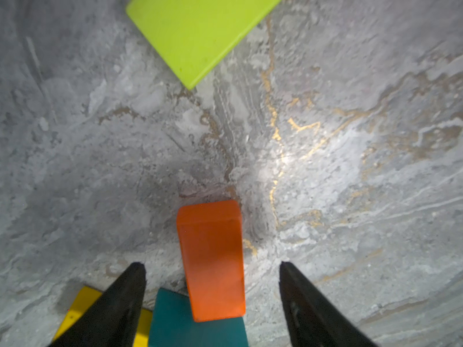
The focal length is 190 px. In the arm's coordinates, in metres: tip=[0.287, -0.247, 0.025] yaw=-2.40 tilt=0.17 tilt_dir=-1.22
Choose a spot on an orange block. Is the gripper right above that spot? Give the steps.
Orange block: pixel (210, 240)
Where the gripper would land: (213, 273)
Gap right in the picture ≈ -0.002 m
Gap up in the picture ≈ 0.021 m
Picture right, in the arm's axes = (cos(yaw), sin(yaw)) = (cos(-2.40), sin(-2.40)) = (-0.737, -0.675)
Picture up, in the arm's axes = (-sin(yaw), cos(yaw)) = (0.675, -0.737)
Move = gap right × picture right + gap up × picture up = -0.002 × (-0.737, -0.675) + 0.021 × (0.675, -0.737) = (0.016, -0.014) m
Goal = tip + move = (0.287, -0.247) + (0.016, -0.014) = (0.303, -0.261) m
Distance to move = √(0.016² + (-0.014)²) = 0.021 m
Lined up (within 0.02 m)? 0.021 ≥ 0.02, so no
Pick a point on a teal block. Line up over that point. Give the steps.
Teal block: pixel (174, 325)
Where the gripper would land: (213, 273)
Gap right in the picture ≈ -0.021 m
Gap up in the picture ≈ -0.029 m
Picture right, in the arm's axes = (cos(yaw), sin(yaw)) = (cos(-2.40), sin(-2.40)) = (-0.737, -0.675)
Picture up, in the arm's axes = (-sin(yaw), cos(yaw)) = (0.675, -0.737)
Move = gap right × picture right + gap up × picture up = -0.021 × (-0.737, -0.675) + (-0.029) × (0.675, -0.737) = (-0.004, 0.036) m
Goal = tip + move = (0.287, -0.247) + (-0.004, 0.036) = (0.283, -0.211) m
Distance to move = √((-0.004)² + 0.036²) = 0.036 m
Lined up before the move (within 0.02 m)? 0.036 ≥ 0.02, so no
